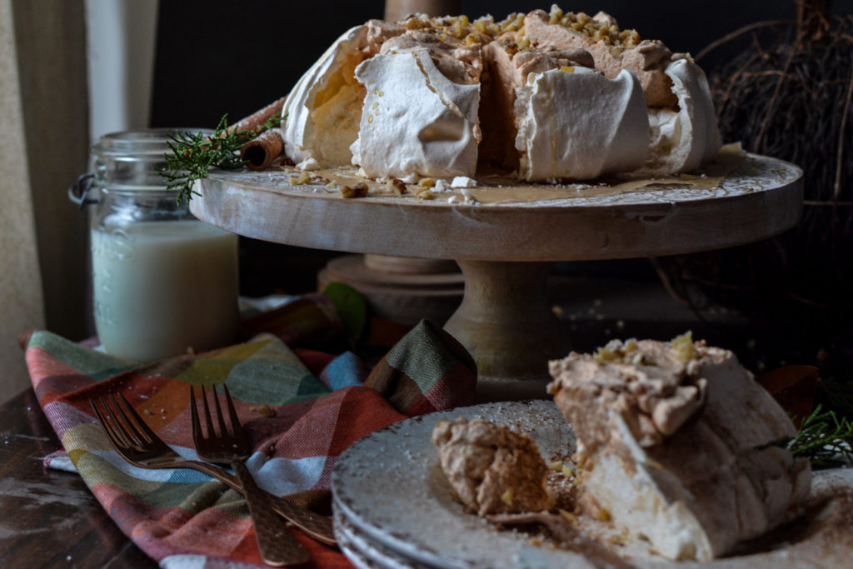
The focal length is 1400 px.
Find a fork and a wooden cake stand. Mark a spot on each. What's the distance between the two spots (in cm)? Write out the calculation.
Fork: pixel (166, 456), depth ≈ 66.1 cm
Wooden cake stand: pixel (514, 237), depth ≈ 59.8 cm
Offset in the image plane ≈ 19.0 cm
Depth offset = 66.1 - 59.8 = 6.3 cm
Distance = √(offset in the image plane² + depth offset²) = √(19.0² + 6.3²) = 20.0 cm
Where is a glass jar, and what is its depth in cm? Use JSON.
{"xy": [155, 257], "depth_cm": 82.0}
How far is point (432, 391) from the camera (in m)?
0.690
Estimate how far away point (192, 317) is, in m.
0.841
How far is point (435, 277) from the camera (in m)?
0.954
